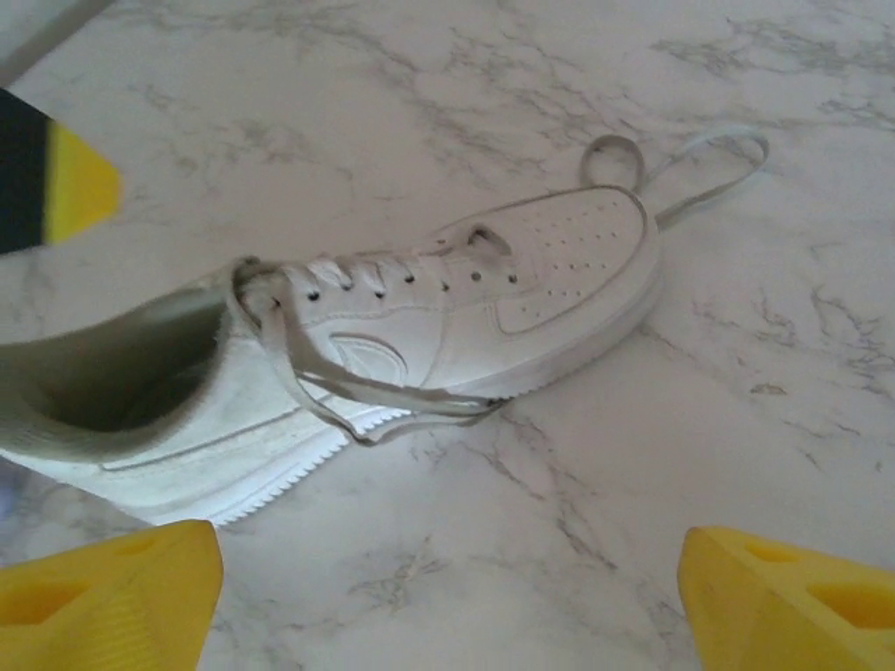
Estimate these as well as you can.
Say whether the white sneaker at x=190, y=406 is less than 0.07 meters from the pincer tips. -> No.
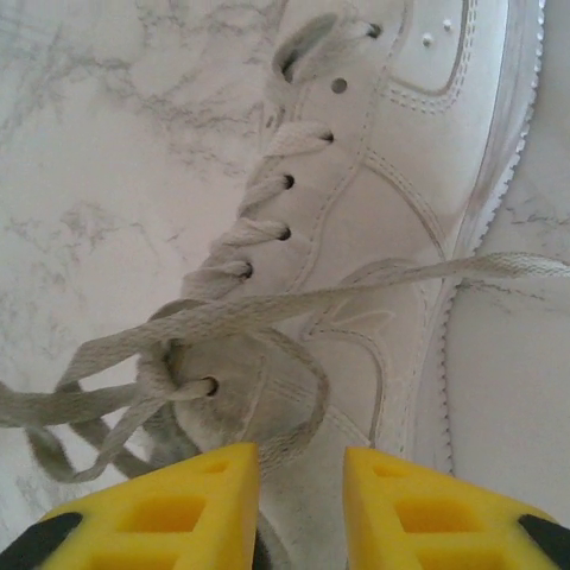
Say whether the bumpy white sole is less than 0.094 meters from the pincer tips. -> No.
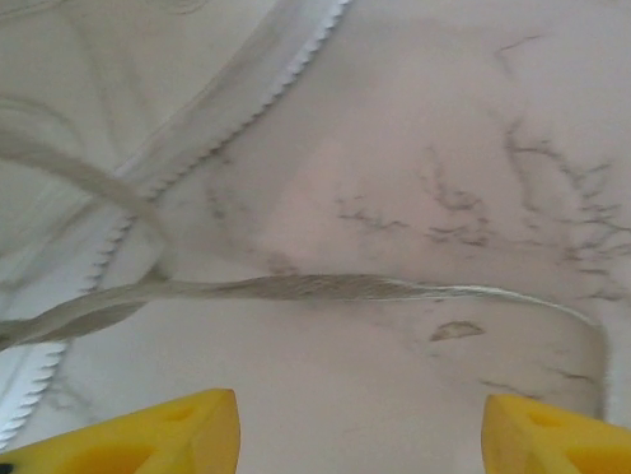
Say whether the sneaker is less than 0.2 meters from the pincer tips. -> Yes.
